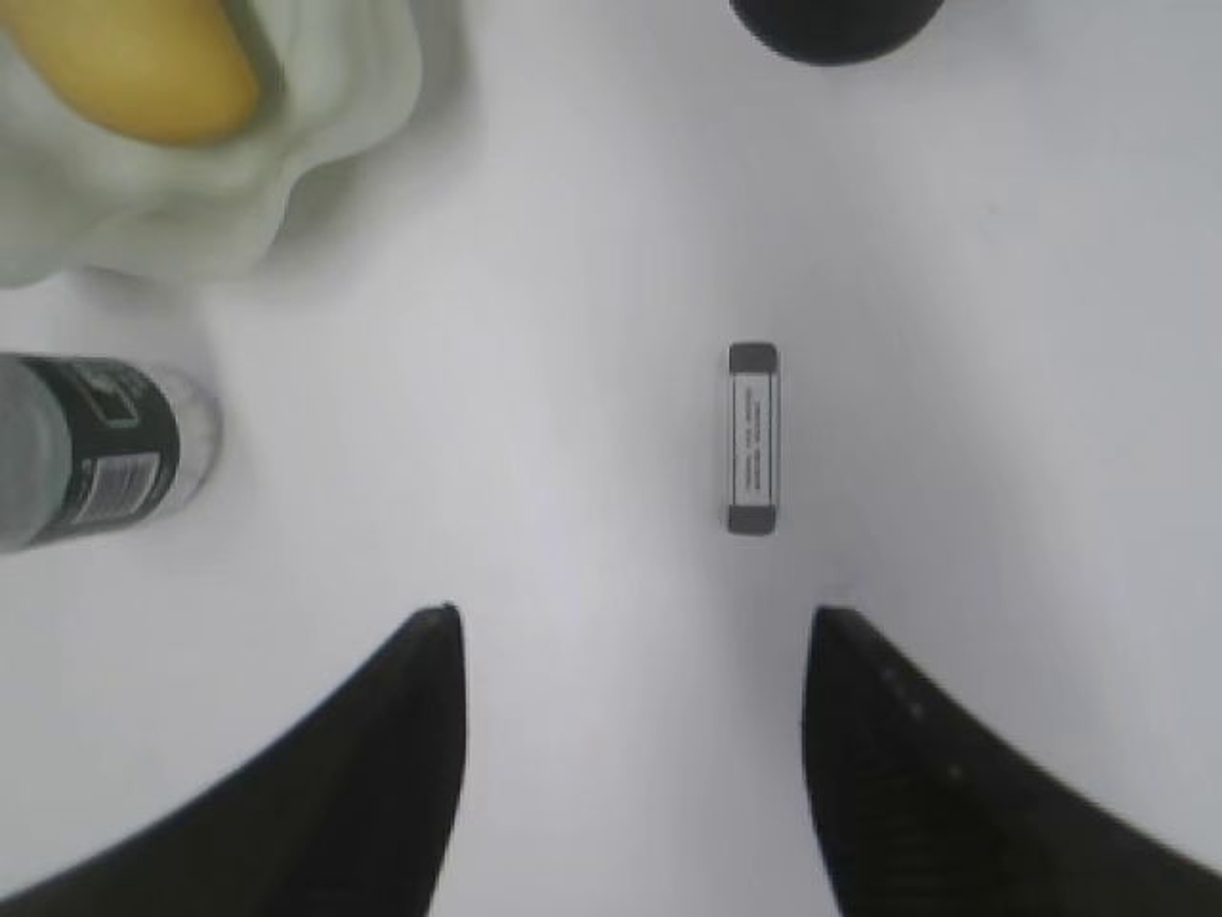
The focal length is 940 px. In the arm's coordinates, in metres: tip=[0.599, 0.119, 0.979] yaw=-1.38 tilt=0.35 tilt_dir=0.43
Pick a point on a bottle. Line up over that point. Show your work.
Bottle: pixel (107, 440)
Going straight down, the gripper lands at: (673, 514)
Offset right in the picture: about -0.156 m
Offset up in the picture: about 0.026 m
Picture right, in the arm's axes = (cos(yaw), sin(yaw)) = (cos(-1.38), sin(-1.38)) = (0.190, -0.982)
Picture up, in the arm's axes = (-sin(yaw), cos(yaw)) = (0.982, 0.190)
Move = offset right * picture right + offset up * picture up = -0.156 * (0.190, -0.982) + 0.026 * (0.982, 0.190) = (-0.004, 0.158) m
Target = tip + move = (0.599, 0.119) + (-0.004, 0.158) = (0.595, 0.277) m
Distance to move = sqrt((-0.004)^2 + 0.158^2) = 0.158 m
Lined up to begin with (within 0.02 m)? 0.158 >= 0.02, so no
